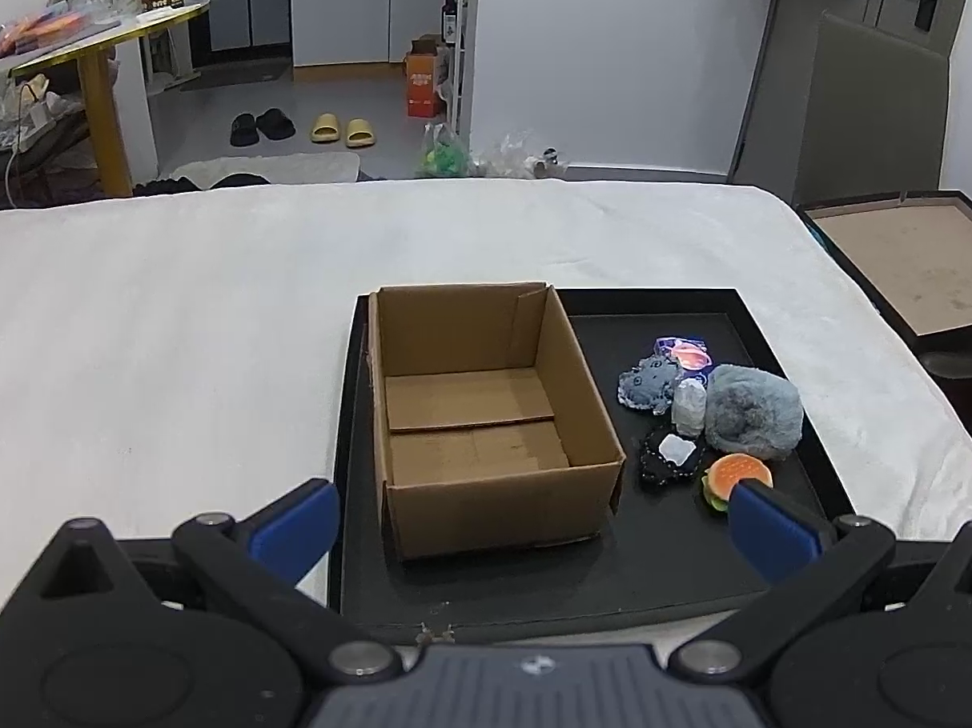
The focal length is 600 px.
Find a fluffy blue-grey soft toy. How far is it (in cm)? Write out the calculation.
Pixel: (753, 409)
Opposite edges: (746, 453), (762, 370)
Apparent size = sqrt((762 - 746)**2 + (453 - 370)**2) = 85 px
True size ~ 6.9 cm
Distance = focal length * true size / apparent size = 600 * 6.9 / 85 = 48.7 cm
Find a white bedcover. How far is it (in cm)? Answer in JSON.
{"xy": [139, 362], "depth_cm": 51.5}
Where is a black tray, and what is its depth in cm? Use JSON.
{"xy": [664, 561], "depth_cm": 41.5}
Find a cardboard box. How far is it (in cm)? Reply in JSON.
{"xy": [495, 442], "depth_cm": 47.9}
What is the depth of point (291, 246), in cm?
69.5
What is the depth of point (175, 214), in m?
0.735
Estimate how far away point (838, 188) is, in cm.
95.5
